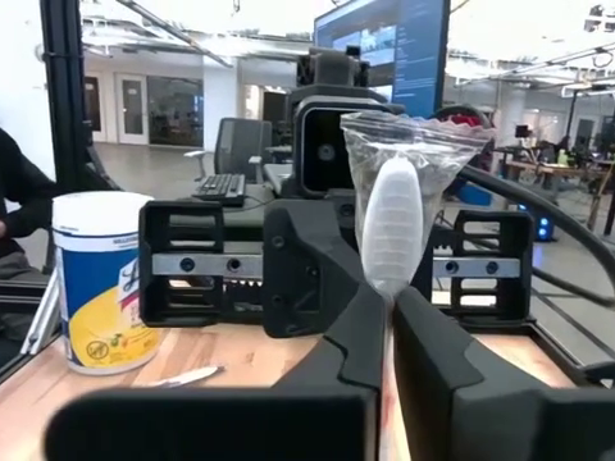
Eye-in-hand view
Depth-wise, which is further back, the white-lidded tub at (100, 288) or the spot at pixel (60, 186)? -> spot at pixel (60, 186)
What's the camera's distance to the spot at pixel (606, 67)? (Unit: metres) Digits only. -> 5.02
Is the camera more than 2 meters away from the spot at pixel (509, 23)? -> Yes
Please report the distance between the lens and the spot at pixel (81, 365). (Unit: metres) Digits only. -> 0.52
